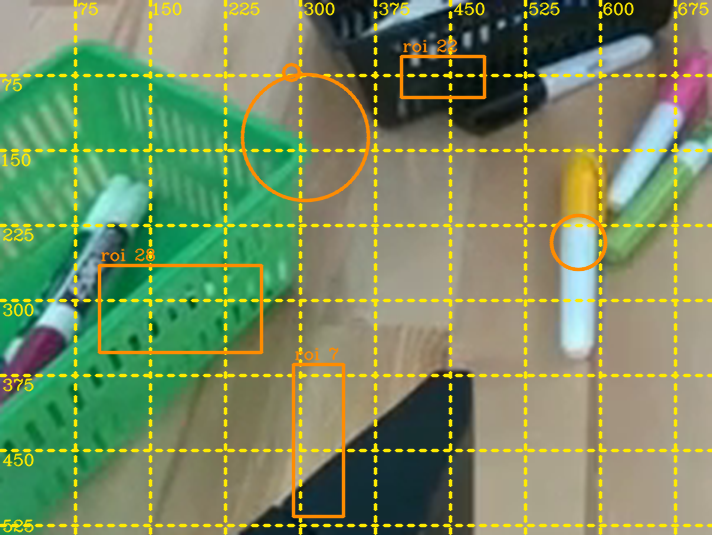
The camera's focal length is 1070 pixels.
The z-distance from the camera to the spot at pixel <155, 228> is 15 in.
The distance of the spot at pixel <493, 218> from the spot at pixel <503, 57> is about 3 in.
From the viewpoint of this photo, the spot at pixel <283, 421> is 13 in away.
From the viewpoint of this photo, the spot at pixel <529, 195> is 15 in away.
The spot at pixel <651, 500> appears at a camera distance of 11 in.
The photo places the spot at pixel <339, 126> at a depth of 16 in.
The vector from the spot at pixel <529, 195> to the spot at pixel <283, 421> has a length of 5 in.
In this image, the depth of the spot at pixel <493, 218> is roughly 15 in.
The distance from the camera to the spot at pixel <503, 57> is 16 in.
